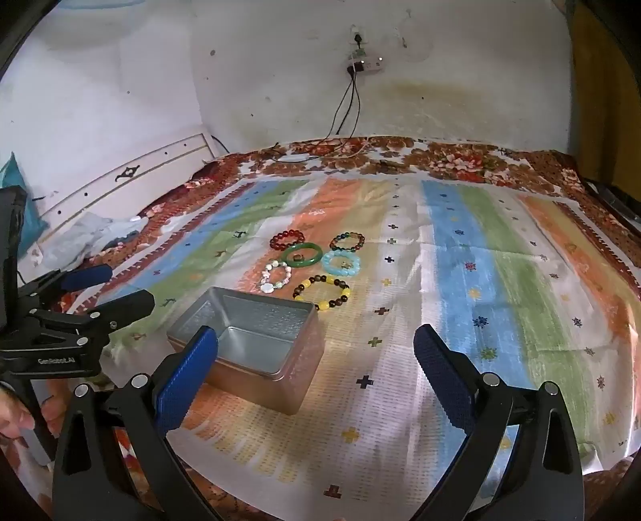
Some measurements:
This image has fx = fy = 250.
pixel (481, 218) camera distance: 0.484 metres
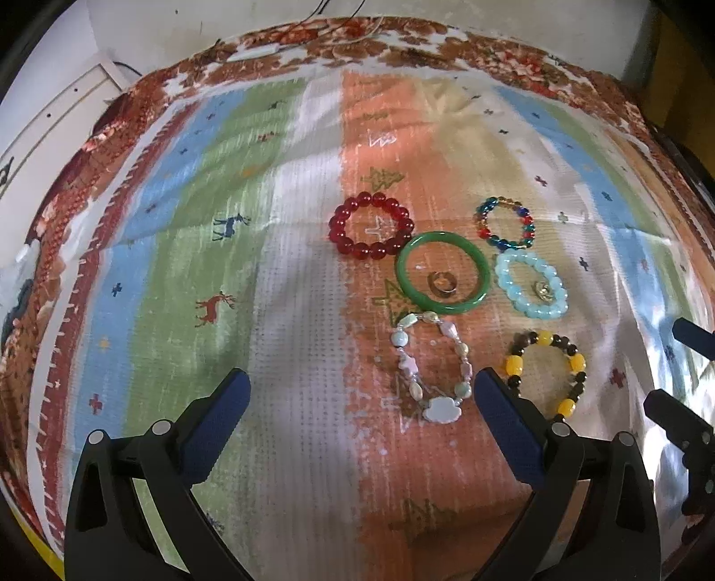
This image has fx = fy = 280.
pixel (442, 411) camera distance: 0.151 metres
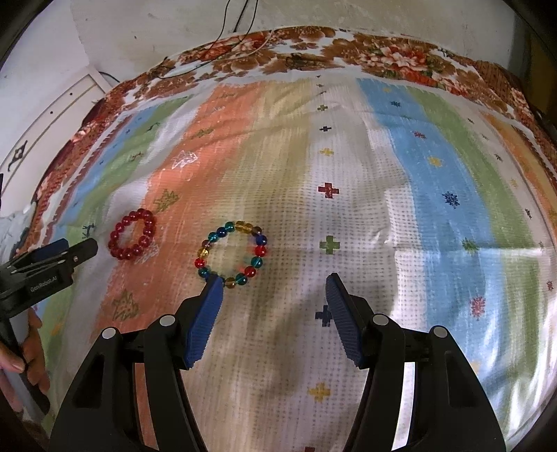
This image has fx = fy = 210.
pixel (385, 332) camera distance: 0.066 metres
